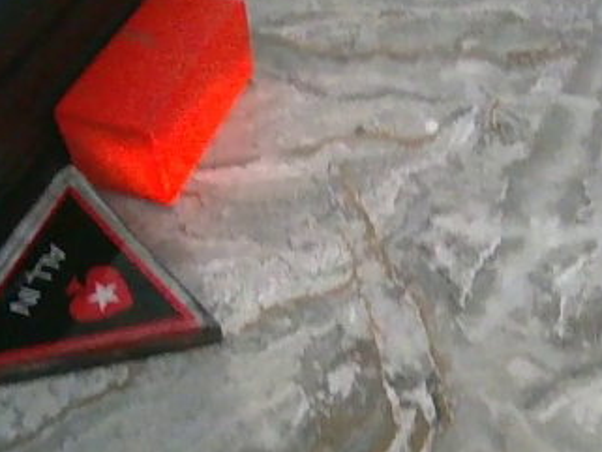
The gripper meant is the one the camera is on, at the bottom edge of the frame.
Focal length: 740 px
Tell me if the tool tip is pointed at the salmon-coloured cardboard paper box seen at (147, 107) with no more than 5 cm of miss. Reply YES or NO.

YES

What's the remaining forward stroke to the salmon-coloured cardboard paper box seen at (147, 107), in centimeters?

10.8

